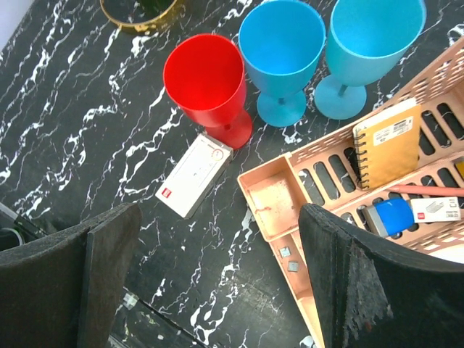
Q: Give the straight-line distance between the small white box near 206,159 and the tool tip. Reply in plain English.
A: 25.8 cm, roughly.
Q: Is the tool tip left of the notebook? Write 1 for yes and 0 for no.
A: 1
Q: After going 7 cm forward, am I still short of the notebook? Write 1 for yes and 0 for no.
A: 1
